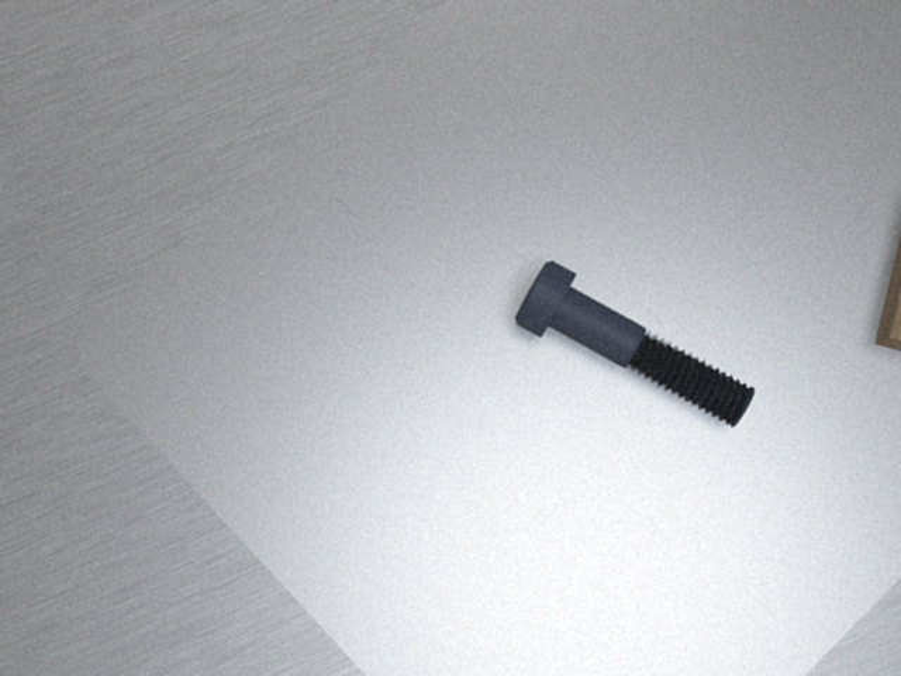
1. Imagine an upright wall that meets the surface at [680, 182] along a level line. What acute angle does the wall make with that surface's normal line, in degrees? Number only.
0
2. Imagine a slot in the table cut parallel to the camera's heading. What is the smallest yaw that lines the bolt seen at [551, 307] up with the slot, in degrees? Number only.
59
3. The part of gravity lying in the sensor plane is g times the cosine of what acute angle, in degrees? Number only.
81
